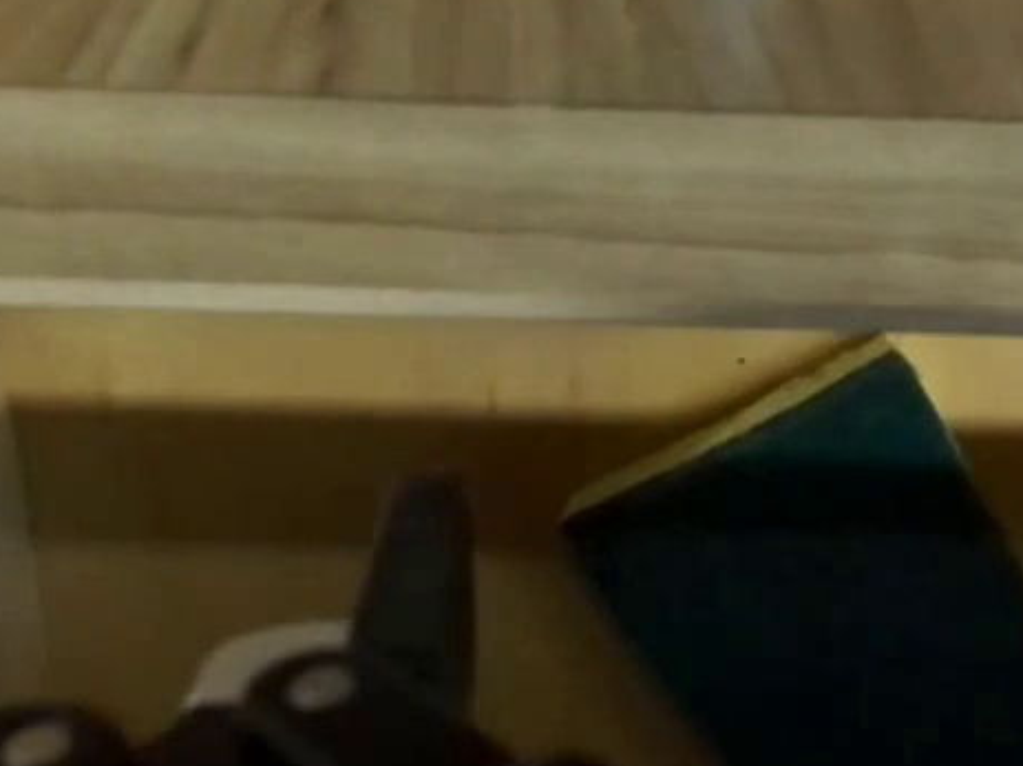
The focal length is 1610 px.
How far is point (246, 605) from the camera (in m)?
0.31
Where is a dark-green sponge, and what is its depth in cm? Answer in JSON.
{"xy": [796, 559], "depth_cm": 28.6}
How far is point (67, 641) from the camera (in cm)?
31.2
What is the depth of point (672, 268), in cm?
15.9
